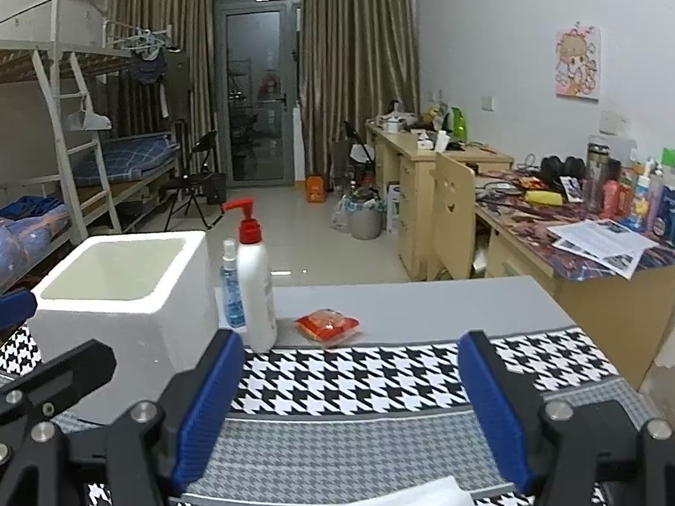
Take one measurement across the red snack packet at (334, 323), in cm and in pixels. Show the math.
Actual size ≈ 7.1 cm
Edge pixels: (303, 334), (353, 318)
Size in the image = √((353 - 303)² + (334 - 318)²) = 52 px
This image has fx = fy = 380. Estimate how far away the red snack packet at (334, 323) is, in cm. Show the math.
Depth = focal length · actual size / size in the image = 380 · 7.1 / 52 = 51.9 cm
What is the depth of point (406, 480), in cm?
29.4
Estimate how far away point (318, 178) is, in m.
3.51
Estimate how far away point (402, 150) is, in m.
2.04
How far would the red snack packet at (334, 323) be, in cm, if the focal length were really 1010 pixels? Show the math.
Depth = focal length · actual size / size in the image = 1010 · 7.1 / 52 = 137.9 cm
